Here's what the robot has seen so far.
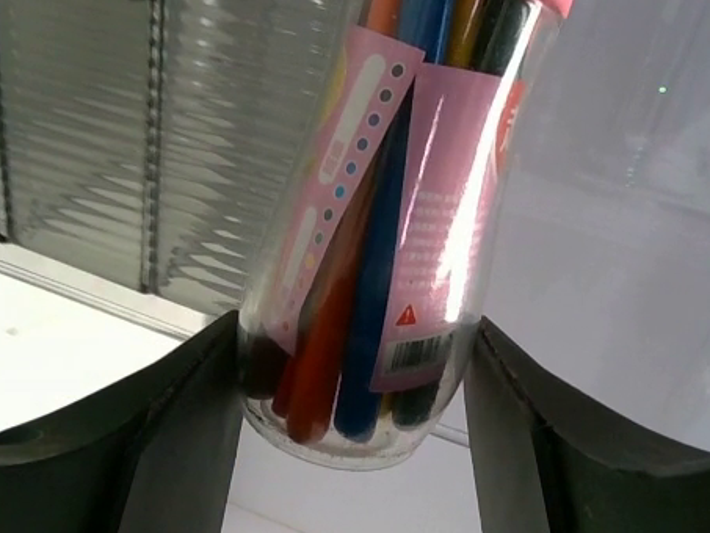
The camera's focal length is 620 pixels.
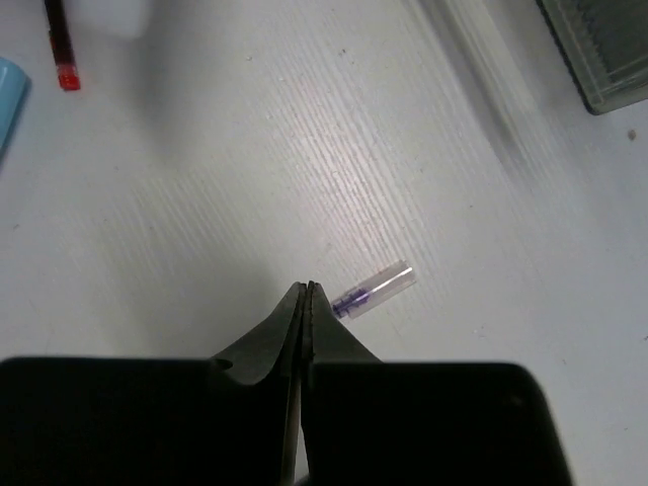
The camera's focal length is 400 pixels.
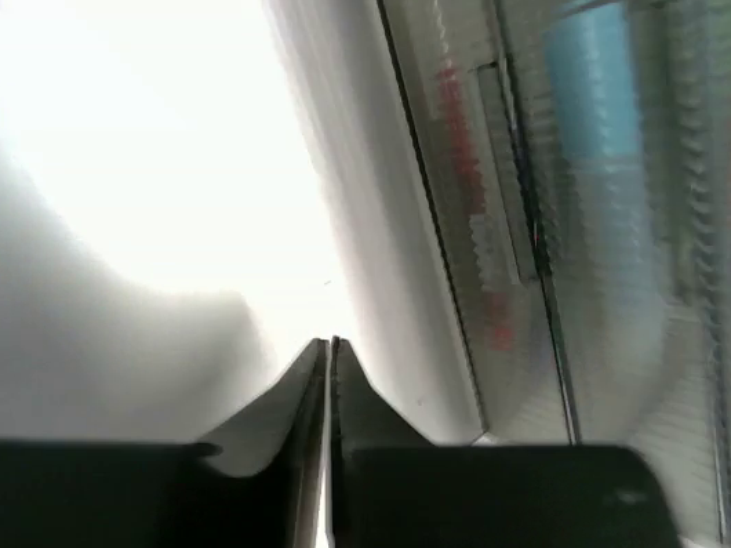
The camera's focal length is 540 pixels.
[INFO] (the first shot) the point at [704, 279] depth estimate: 34.5 cm
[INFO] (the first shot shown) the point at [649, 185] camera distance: 30.1 cm
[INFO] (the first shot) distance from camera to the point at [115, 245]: 18.7 cm
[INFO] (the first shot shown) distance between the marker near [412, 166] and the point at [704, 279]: 30.6 cm
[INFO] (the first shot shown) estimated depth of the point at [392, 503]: 57.5 cm
